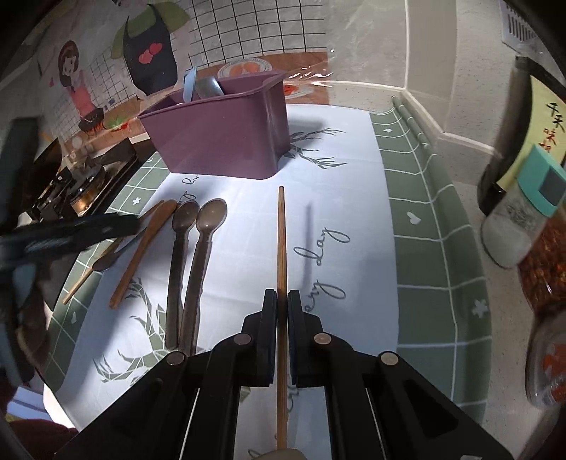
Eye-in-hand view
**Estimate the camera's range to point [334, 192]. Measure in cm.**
21.3

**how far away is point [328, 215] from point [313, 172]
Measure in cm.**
6.8

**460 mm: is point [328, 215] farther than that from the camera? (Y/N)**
N

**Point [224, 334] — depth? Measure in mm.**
143

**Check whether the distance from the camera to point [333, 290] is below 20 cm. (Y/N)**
Y

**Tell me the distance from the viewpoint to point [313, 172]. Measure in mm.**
237

